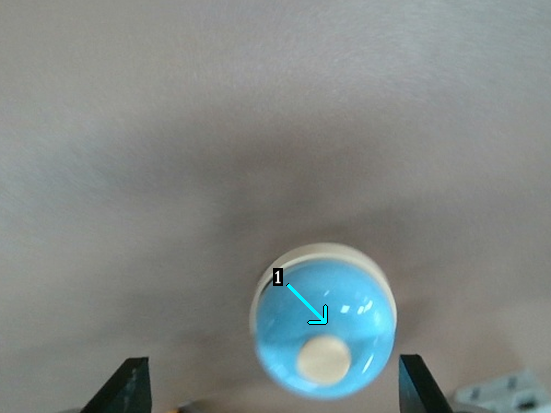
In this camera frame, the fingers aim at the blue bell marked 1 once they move up.
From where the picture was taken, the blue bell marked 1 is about 15.6 cm away.
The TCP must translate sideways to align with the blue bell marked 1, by 1.9 cm right.
